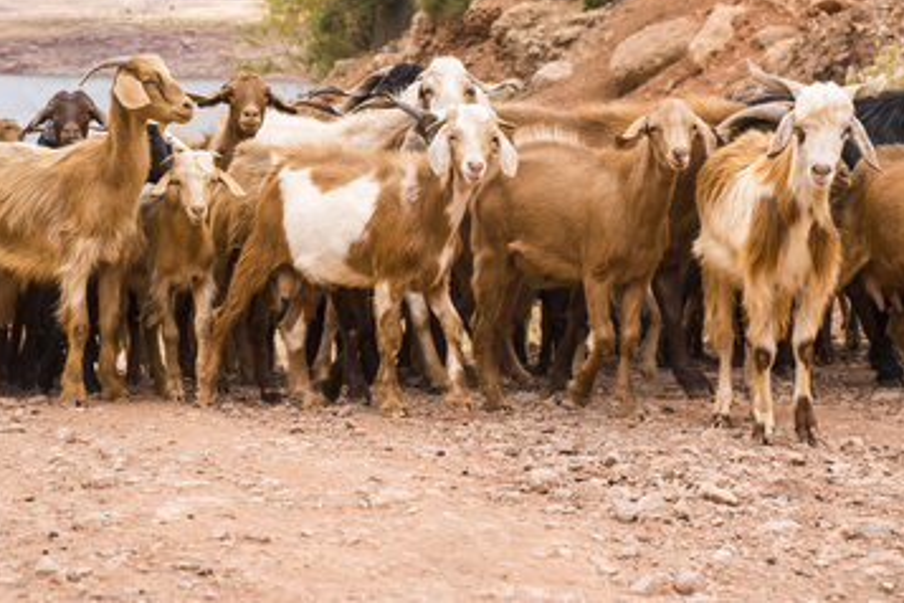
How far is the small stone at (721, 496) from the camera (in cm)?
671.9
